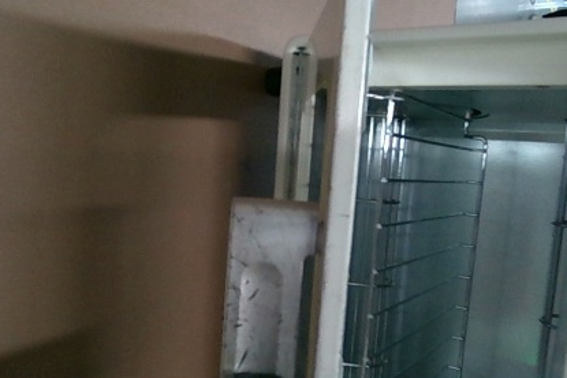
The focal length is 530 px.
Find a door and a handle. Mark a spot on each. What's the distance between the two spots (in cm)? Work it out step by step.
Door: pixel (343, 161), depth ≈ 14.2 cm
Handle: pixel (260, 283), depth ≈ 16.1 cm
Difference in the image plane ≈ 4.2 cm
Depth difference = 16.1 - 14.2 = 1.9 cm
Total distance = √(difference in the image plane² + depth difference²) = √(4.2² + 1.9²) = 4.6 cm
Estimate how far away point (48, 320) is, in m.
0.22
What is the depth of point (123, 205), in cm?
25.0
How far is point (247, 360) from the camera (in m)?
0.16
